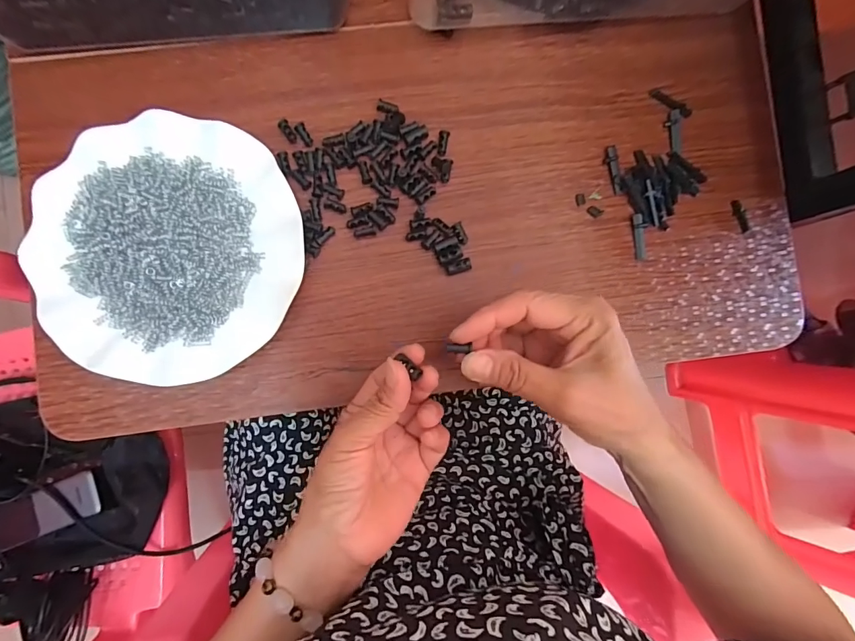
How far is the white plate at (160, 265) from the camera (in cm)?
29.9
